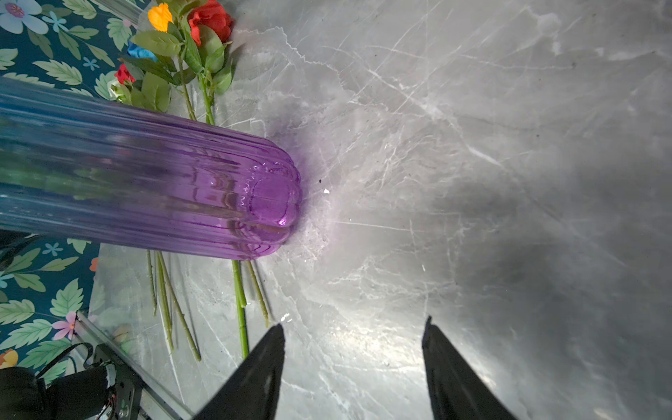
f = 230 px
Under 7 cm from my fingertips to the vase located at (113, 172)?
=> no
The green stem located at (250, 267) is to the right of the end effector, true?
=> no
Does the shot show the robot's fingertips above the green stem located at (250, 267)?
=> No.
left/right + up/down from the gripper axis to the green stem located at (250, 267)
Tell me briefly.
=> The gripper should go 0.102 m left and 0.079 m down.
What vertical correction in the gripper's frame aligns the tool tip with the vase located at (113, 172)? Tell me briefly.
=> Shift 0.041 m up.
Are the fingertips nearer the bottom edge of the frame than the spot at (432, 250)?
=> Yes.
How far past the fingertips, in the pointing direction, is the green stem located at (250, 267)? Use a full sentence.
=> In the gripper's forward direction, the gap from the tips to the green stem located at (250, 267) measures 0.130 m.
